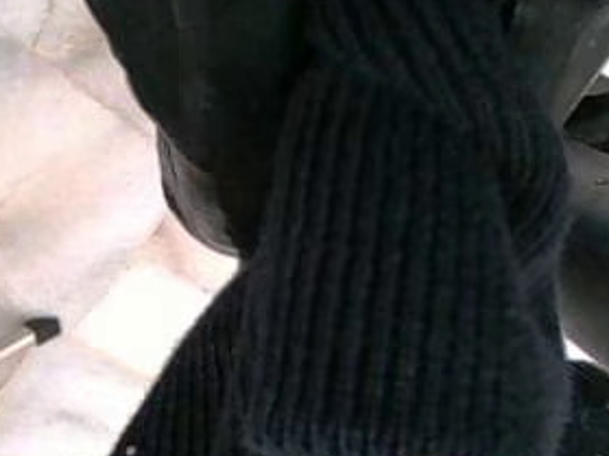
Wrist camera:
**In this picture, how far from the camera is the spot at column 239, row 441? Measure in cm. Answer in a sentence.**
The range from the camera to the spot at column 239, row 441 is 6.2 cm.

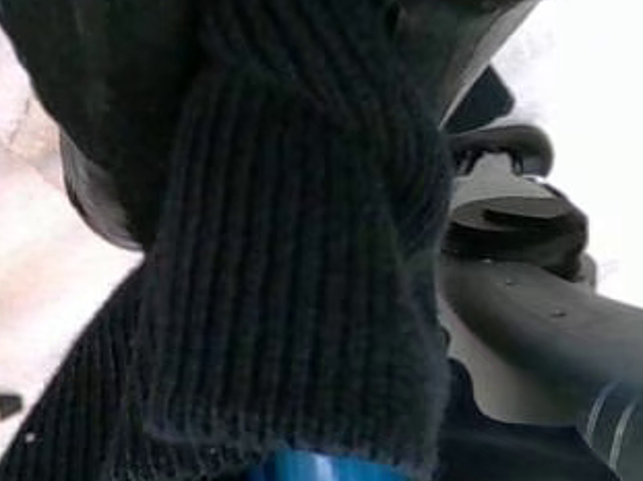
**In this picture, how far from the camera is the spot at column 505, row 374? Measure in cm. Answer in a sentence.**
The range from the camera to the spot at column 505, row 374 is 33.7 cm.

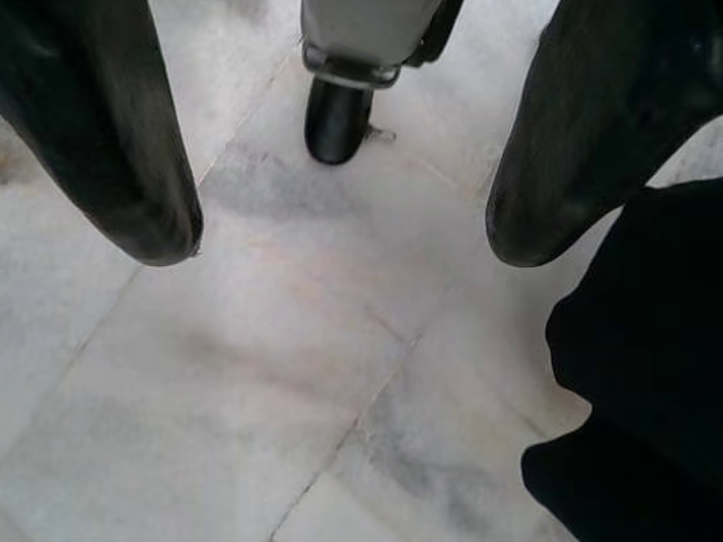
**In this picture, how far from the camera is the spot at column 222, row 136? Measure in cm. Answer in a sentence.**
The range from the camera to the spot at column 222, row 136 is 63.4 cm.

